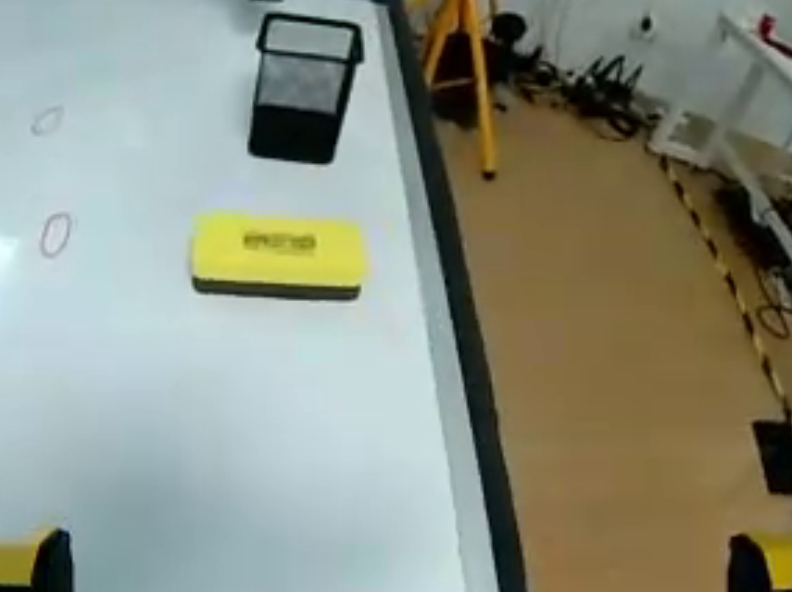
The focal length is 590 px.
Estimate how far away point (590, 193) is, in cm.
205.1
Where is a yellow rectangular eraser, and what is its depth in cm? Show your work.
Position in the image: (240, 254)
Endpoints: (192, 250), (364, 263)
Apparent span = sqrt((364 - 192)^2 + (263 - 250)^2) = 172 px
Real span: about 10.7 cm
Distance from the camera = focal length * real span / apparent span = 590 * 10.7 / 172 = 36.7 cm
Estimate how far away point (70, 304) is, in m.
0.318
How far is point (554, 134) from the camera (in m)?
2.271
